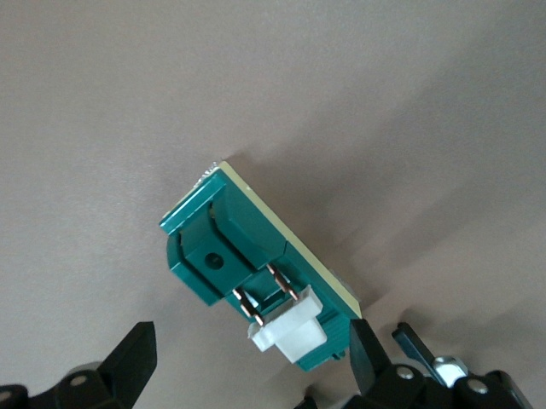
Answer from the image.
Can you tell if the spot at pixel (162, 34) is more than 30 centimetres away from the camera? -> no
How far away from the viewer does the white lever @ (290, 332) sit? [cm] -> about 16.1 centimetres
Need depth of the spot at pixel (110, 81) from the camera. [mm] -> about 170 millimetres
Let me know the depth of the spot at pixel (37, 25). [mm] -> about 164 millimetres
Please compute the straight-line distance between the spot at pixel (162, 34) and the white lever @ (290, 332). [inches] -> about 6.3 inches
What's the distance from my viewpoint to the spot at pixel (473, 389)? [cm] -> about 9.4 centimetres
